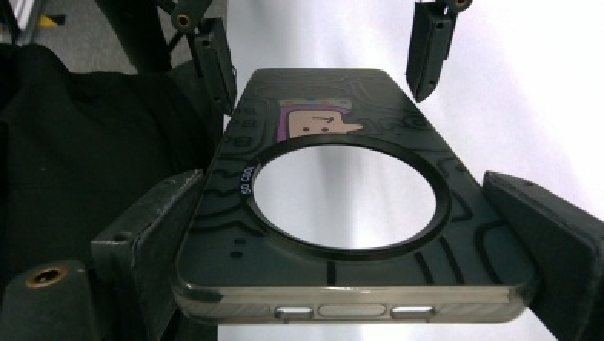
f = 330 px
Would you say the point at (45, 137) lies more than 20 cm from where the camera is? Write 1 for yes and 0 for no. 1
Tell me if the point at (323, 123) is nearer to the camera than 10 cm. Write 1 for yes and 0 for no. 0
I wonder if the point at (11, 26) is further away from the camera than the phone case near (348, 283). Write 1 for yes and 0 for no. 1
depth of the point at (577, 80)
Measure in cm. 25.3
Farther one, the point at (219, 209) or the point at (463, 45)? point at (463, 45)
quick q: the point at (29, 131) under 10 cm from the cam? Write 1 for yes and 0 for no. 0
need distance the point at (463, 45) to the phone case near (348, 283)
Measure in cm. 26.7
